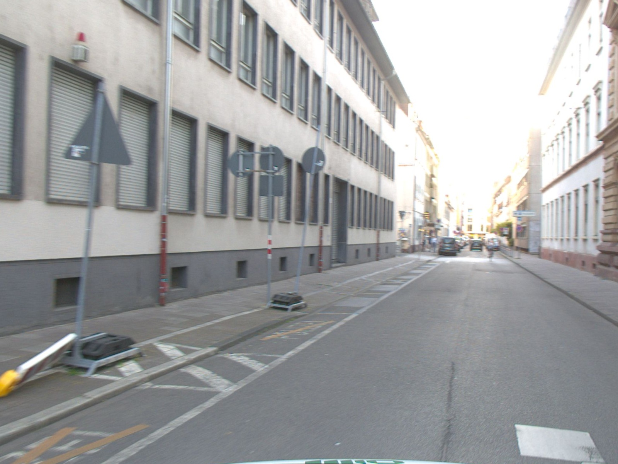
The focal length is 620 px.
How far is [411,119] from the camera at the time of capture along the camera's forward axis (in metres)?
64.1

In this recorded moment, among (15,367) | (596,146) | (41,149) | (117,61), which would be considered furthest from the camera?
(596,146)

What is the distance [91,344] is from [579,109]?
33.9 m

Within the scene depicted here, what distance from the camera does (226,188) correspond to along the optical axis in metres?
15.7

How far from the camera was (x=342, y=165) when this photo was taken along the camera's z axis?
2857cm

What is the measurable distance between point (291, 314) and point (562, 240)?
34305 mm

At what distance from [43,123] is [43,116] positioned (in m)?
0.10

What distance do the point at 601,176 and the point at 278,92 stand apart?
17.2 meters

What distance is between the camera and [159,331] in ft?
30.3

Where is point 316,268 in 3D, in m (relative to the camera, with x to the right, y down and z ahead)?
(0.29, 1.37, 24.39)

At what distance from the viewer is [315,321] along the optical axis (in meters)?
11.3

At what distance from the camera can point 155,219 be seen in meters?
12.2

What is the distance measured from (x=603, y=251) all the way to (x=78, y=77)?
2313 centimetres

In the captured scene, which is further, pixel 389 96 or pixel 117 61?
pixel 389 96

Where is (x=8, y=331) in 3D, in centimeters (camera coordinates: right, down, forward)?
(-403, 127, 844)

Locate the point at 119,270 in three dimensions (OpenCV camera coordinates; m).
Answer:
(-3.32, 0.65, 11.00)

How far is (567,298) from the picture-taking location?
1695cm

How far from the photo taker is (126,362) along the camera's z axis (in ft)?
23.6

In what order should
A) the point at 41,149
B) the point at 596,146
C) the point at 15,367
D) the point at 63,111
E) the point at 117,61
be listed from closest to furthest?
the point at 15,367
the point at 41,149
the point at 63,111
the point at 117,61
the point at 596,146

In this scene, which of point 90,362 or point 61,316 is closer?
point 90,362

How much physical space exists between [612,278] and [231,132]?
15.3 m

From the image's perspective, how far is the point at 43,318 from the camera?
360 inches

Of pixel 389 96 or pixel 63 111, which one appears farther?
pixel 389 96
